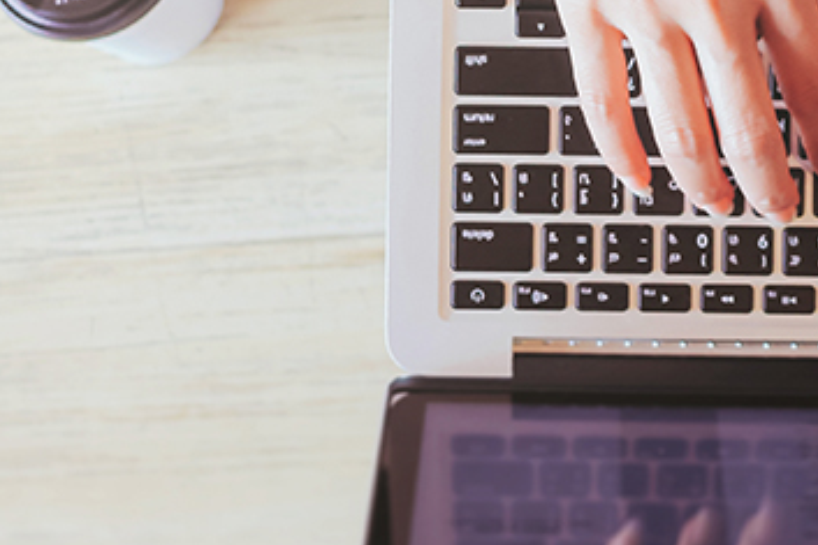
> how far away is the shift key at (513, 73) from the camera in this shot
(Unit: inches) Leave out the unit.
17.7
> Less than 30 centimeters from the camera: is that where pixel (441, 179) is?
No
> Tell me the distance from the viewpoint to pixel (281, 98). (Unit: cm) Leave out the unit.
53.9
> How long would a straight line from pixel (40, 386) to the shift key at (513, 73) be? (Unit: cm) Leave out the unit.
23.3
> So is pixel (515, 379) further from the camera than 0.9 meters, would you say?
No
